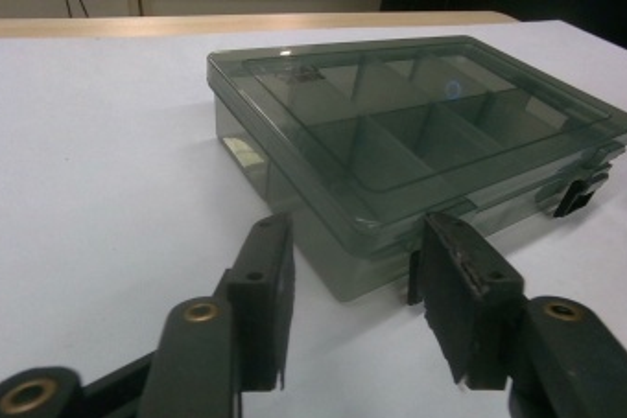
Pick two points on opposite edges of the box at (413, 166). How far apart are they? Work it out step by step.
Actual span ≈ 18.7 cm
Edge pixels: (248, 177), (618, 153)
Span in the image = √((618 − 248)² + (177 − 153)²) = 371 px
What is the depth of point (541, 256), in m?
0.199
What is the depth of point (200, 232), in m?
0.173
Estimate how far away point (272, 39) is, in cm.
34.2
